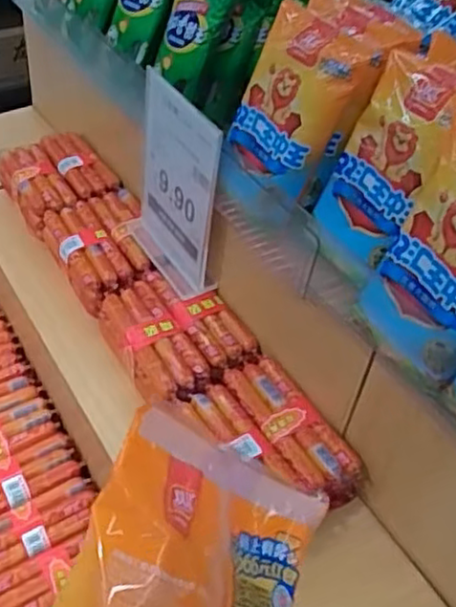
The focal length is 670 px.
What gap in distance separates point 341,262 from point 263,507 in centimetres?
35.7

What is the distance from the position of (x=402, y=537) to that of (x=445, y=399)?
18.8 cm

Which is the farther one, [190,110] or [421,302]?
[190,110]

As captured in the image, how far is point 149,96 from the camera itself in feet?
2.421

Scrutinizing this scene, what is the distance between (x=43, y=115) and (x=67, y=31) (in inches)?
9.83

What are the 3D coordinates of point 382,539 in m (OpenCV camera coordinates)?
(0.151, 0.230, 0.682)

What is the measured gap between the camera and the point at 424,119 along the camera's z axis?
560 millimetres

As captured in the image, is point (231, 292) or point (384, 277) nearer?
point (384, 277)

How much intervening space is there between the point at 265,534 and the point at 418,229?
0.317 meters

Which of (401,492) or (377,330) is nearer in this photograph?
(377,330)

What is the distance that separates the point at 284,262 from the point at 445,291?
0.221m

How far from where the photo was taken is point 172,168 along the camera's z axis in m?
0.771

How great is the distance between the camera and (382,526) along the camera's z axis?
691 millimetres

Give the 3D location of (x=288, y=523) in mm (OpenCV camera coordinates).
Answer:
(27, 99, 313)

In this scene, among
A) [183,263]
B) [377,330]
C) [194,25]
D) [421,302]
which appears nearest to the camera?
[421,302]

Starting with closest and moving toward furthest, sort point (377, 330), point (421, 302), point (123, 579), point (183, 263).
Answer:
point (123, 579) < point (421, 302) < point (377, 330) < point (183, 263)

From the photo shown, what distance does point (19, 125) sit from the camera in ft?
3.881

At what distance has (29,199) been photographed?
3.050 ft

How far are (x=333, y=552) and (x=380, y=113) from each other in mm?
414

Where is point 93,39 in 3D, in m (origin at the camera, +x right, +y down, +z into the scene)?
(-0.184, -0.360, 0.892)

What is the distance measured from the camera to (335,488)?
0.678m

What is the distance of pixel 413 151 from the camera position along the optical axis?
572 mm

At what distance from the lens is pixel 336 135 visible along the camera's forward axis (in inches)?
25.37
